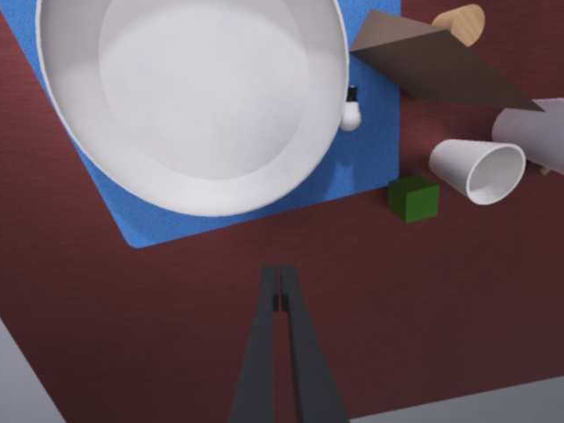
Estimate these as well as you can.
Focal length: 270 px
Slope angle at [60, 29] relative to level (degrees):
50 deg
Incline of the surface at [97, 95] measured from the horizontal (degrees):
31 deg
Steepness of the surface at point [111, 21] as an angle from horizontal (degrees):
0 deg
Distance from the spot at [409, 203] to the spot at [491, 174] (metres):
0.106 m
